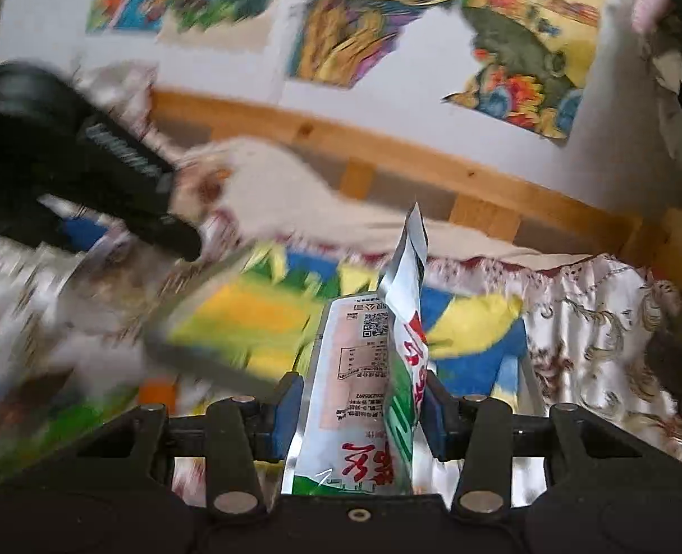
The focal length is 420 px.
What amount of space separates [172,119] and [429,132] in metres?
0.48

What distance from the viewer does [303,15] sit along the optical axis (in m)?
0.66

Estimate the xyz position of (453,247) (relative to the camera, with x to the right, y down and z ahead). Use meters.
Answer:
(0.165, -0.043, 0.602)

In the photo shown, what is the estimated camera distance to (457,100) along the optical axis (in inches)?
26.38

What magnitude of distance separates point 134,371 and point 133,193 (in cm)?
22.9

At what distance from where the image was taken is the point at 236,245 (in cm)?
55.9

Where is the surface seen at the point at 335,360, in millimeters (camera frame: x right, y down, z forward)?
(-2, 28, 138)

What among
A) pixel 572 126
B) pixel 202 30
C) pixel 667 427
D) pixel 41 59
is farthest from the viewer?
pixel 41 59

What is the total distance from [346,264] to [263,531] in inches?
19.70

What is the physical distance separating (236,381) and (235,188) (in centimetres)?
37.6

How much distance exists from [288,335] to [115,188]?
0.989ft

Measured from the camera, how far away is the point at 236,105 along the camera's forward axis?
688 mm

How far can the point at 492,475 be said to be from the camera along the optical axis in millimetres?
62

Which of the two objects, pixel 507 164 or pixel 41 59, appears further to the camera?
pixel 41 59

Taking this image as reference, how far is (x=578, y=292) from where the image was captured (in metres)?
0.52

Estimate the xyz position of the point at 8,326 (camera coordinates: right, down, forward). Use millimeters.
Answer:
(-290, 42, 278)

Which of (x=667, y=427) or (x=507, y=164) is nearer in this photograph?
(x=667, y=427)

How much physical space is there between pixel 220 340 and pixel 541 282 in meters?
0.44

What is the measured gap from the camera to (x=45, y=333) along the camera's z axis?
30.6 centimetres

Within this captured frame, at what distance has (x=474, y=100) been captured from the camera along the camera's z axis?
2.178 ft

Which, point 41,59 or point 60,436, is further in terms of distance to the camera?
point 41,59

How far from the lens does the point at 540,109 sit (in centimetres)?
64.1

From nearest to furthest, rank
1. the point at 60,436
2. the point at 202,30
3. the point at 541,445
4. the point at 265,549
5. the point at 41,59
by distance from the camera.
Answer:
the point at 265,549, the point at 541,445, the point at 60,436, the point at 202,30, the point at 41,59
